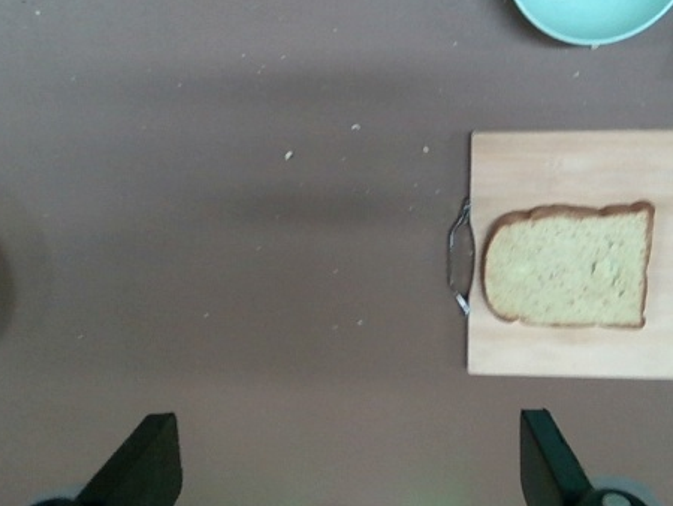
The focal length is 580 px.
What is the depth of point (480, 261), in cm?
52.5
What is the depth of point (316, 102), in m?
0.502
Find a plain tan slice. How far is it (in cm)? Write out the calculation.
Location: (569, 264)
Edges: (483, 266), (646, 266)
Size in pixels = 646 - 483 = 163 px
True size ≈ 14.1 cm
Distance = focal length × true size / size in pixels = 580 × 14.1 / 163 = 50.2 cm
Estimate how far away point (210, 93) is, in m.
0.508
